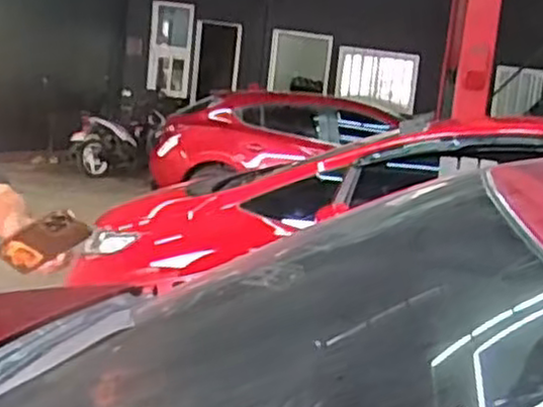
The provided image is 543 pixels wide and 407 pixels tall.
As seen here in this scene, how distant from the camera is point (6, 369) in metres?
1.292

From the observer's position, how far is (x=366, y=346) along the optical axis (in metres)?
0.611

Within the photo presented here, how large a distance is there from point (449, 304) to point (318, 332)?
0.133m

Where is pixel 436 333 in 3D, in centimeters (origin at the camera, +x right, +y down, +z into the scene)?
(13.6, 10.6, 57.2)

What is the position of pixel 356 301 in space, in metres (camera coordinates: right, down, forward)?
(0.090, 0.101, 0.734)

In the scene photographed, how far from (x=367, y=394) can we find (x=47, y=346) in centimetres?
96.3

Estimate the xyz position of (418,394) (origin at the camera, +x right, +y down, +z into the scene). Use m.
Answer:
(0.106, 0.136, 0.503)

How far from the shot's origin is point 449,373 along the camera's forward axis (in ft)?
1.687

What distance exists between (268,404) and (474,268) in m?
0.256

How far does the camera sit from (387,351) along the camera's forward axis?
583 millimetres

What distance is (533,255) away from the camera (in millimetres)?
671

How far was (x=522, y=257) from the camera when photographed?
2.230 feet

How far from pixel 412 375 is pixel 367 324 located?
130 millimetres

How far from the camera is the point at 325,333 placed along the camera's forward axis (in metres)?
0.684

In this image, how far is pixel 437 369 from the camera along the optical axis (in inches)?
20.59

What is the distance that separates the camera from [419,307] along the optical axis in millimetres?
653
